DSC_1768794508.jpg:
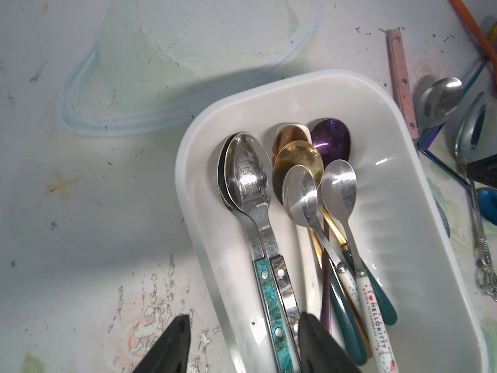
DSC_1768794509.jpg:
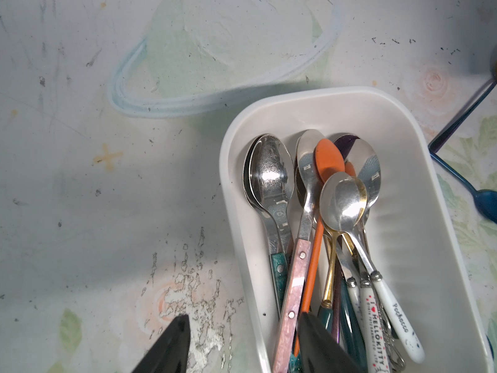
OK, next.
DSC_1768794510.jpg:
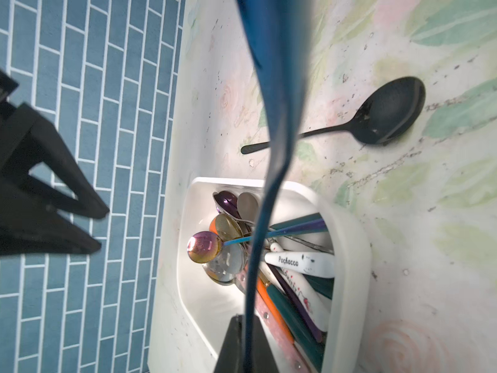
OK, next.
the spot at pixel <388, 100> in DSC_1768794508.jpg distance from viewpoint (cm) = 15.3
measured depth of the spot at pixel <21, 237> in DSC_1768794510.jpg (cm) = 12.1
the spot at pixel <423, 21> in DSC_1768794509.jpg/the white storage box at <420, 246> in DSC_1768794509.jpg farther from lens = spot at pixel <423, 21> in DSC_1768794509.jpg
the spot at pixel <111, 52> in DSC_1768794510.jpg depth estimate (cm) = 55.4
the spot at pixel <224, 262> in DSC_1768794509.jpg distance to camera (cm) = 18.7
